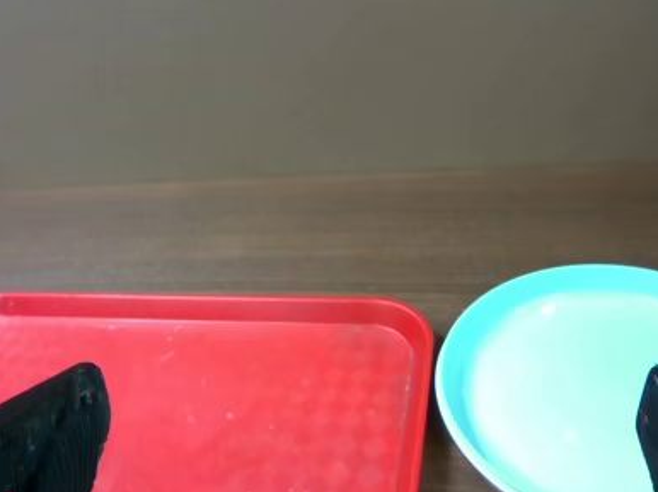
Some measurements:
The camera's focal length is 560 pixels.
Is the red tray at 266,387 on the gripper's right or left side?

left

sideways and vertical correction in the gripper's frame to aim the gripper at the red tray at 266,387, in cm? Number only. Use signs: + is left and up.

(7, -19)

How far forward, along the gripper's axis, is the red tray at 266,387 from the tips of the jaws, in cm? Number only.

19

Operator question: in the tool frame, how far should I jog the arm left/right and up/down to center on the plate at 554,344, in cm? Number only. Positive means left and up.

(-11, -16)

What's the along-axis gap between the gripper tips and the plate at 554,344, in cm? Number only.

20

